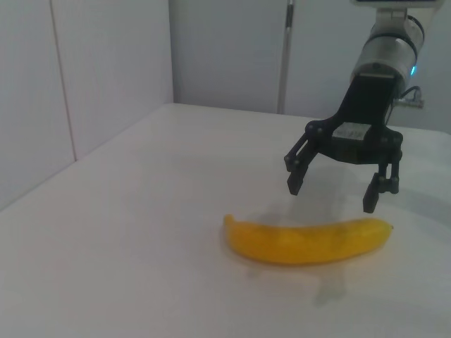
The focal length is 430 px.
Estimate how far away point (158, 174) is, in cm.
62.3
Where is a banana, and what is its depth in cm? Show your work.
Position in the image: (306, 241)
Endpoints: (225, 239), (384, 243)
Apparent size = sqrt((384 - 225)^2 + (243 - 239)^2) = 159 px
Actual size: about 17.0 cm
Distance from the camera = focal length * actual size / apparent size = 430 * 17.0 / 159 = 46.0 cm
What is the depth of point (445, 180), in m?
0.611
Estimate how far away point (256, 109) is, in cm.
89.7
